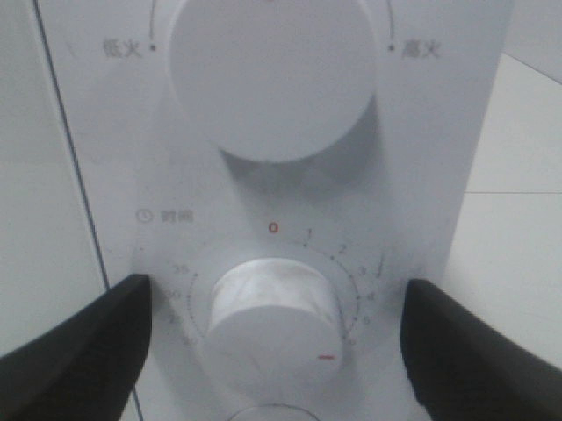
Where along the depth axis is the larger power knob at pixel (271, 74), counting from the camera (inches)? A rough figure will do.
3 in
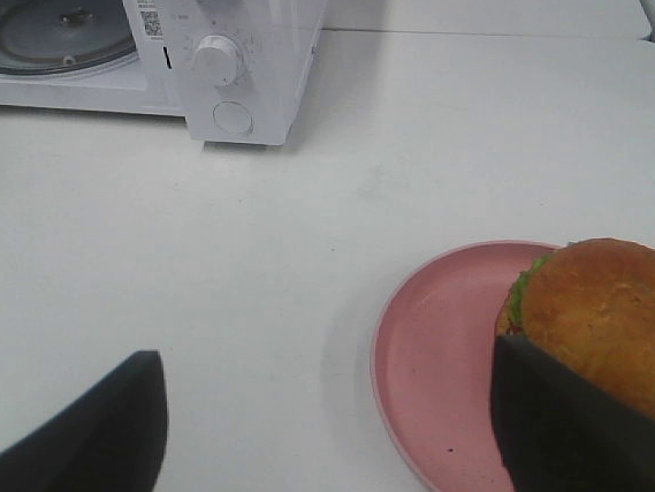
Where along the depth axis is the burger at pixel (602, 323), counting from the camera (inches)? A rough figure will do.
12 in
